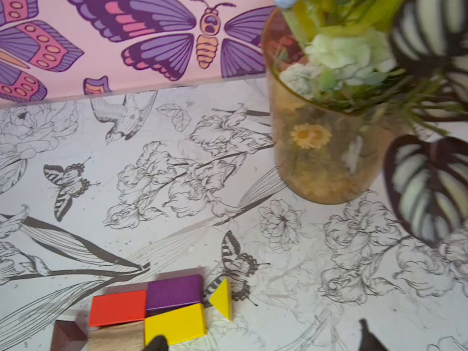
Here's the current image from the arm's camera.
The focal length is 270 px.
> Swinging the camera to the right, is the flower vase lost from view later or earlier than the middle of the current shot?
Later
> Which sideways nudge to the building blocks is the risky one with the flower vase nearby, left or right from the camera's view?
Right
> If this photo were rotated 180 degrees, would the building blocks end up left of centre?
No
